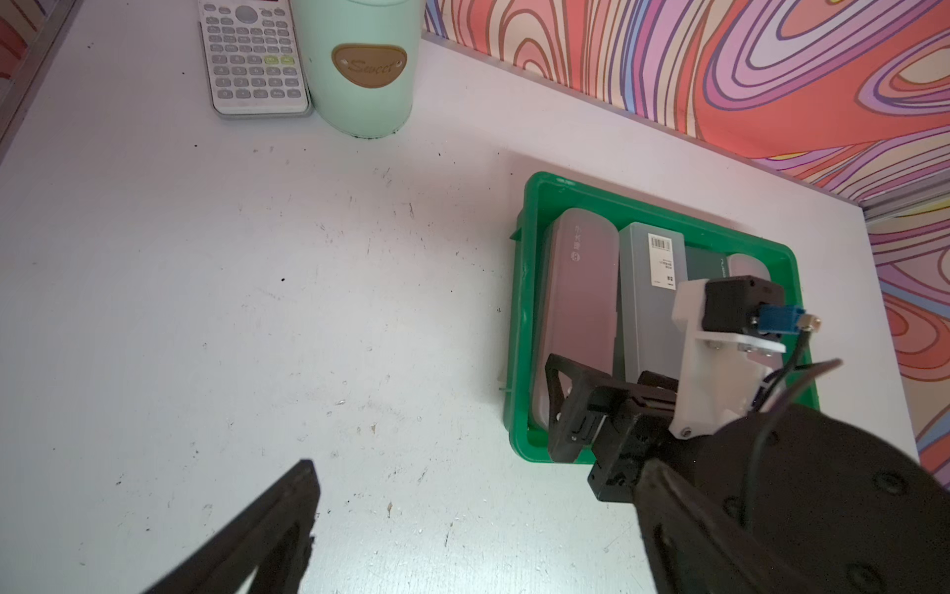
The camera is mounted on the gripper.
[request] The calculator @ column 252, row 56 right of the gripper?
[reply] no
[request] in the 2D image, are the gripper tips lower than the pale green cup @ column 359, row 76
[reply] Yes.
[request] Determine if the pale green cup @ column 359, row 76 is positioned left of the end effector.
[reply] yes
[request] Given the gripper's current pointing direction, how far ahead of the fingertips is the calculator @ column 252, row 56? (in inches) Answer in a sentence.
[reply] The axial distance from the jaws to the calculator @ column 252, row 56 is 12 in.
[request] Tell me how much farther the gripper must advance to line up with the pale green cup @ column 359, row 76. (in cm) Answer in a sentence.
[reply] The approach depth from the fingertips to the pale green cup @ column 359, row 76 is about 26 cm.
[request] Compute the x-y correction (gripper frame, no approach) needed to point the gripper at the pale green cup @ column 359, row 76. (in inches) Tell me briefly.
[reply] Shift 4 in to the left and 4 in up.
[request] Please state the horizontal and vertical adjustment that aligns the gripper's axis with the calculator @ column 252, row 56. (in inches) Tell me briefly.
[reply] It's 8 in to the left and 5 in up.
